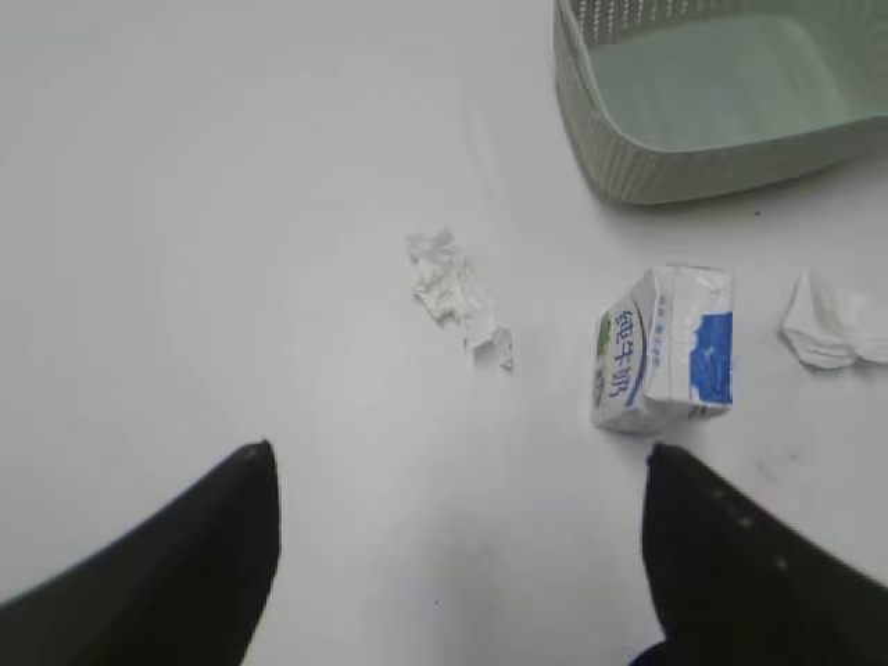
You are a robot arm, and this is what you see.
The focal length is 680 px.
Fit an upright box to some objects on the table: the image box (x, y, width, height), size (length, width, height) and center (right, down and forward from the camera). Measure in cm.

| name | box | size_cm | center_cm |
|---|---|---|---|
| white blue milk carton | [592, 266, 142, 168] | [6.8, 4.3, 10.7] | [10.5, 1.7, 35.1] |
| crumpled white tissue | [407, 229, 106, 141] | [9.0, 3.6, 3.7] | [0.8, -1.6, 39.7] |

